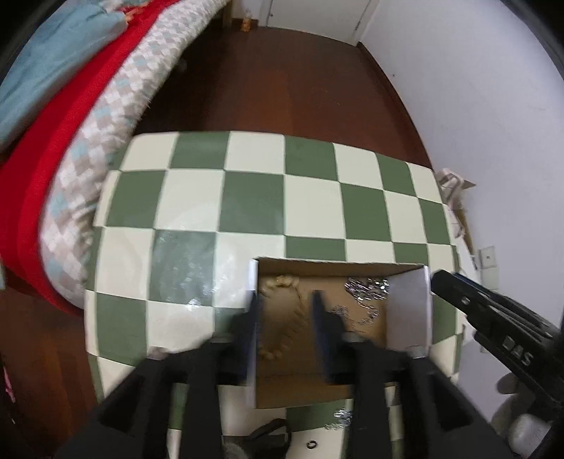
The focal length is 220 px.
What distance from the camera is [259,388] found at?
0.525ft

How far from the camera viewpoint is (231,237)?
8.86 inches

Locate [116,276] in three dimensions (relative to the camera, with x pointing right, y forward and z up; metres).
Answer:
(-0.185, 0.184, -0.041)

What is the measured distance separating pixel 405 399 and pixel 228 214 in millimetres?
223

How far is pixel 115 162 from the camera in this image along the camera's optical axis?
216mm

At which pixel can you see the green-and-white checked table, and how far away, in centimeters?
(254, 198), 24.2 centimeters

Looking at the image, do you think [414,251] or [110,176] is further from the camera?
[414,251]

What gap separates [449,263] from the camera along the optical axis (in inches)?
11.16

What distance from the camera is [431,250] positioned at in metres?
0.280

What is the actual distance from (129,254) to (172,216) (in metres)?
0.067

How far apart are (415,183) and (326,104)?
2.827 feet

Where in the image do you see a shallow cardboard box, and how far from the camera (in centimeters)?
(338, 267), 18.2 centimeters

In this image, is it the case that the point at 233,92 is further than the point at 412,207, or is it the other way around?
the point at 233,92

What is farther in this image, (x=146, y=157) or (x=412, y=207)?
(x=412, y=207)

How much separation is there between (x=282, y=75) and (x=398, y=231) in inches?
44.45

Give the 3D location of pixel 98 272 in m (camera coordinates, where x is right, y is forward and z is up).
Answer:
(-0.213, 0.179, -0.038)

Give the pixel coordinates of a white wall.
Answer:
(476, 88)

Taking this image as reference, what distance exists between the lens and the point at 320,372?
0.669ft

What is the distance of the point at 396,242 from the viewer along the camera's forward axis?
0.878 ft

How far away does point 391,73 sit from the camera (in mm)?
1047
